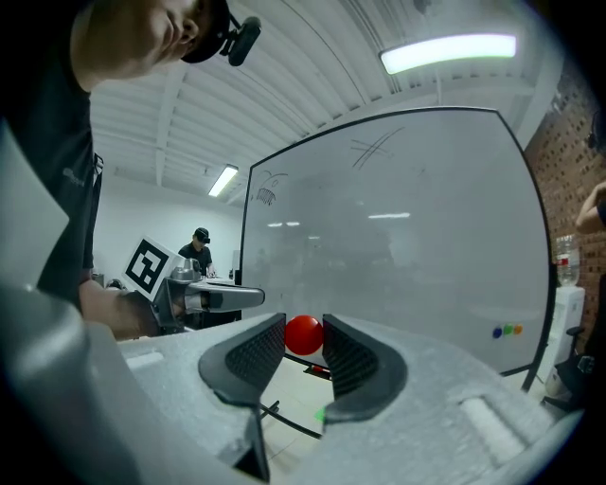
Between point <204, 184> and the red magnet @ <304, 336>, the one lying at greater depth is point <204, 184>.
Point <301, 263> has a depth from the camera of 483 mm.
The distance between the lens and point <281, 115> is 1398 mm.
Point <432, 283> is at a depth of 280 mm.
From where the picture was taken, point <368, 220> is about 388 mm away.
Of point <408, 192> and point <227, 167>, the more distant from the viewpoint is point <227, 167>.
